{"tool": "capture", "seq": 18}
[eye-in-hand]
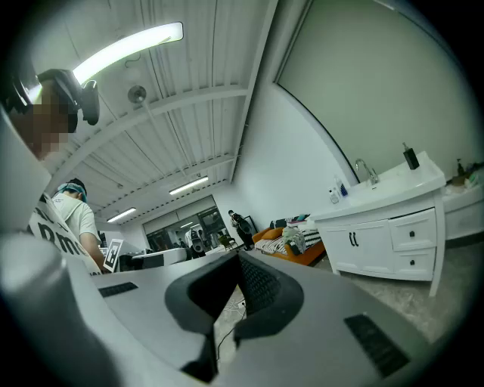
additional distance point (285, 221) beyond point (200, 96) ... 3.1 ft
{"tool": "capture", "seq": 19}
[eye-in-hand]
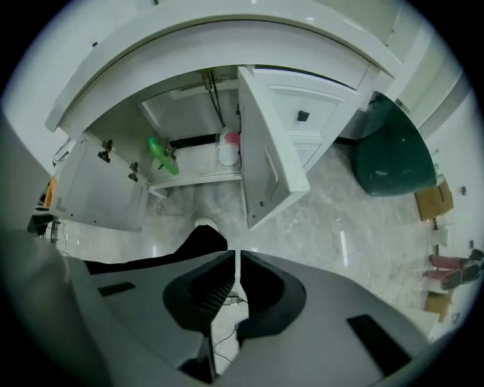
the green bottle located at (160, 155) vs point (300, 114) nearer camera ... point (300, 114)
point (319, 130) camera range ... 1.0 ft
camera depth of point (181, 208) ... 2.4 ft
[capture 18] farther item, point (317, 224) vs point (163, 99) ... point (163, 99)
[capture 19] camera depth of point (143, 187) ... 1.7 ft
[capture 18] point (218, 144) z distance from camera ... 8.5 ft
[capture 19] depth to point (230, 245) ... 2.1 ft
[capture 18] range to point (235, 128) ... 7.7 ft
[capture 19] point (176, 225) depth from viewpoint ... 2.3 ft
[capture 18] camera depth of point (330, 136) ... 3.4 ft
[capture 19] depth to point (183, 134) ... 2.5 ft
